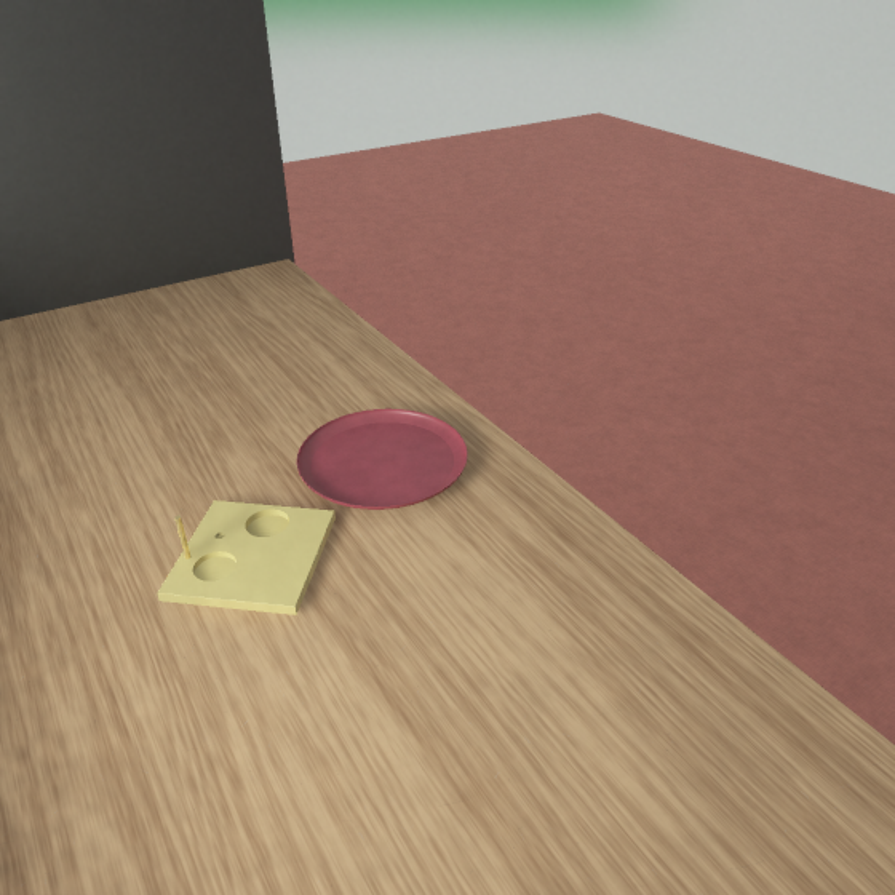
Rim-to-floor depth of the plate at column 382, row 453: 1.1 cm
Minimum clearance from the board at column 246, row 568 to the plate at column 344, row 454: 1.2 cm
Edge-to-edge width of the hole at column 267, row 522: 4.8 cm
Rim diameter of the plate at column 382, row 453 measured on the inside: 20.6 cm
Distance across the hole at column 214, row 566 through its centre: 4.4 cm
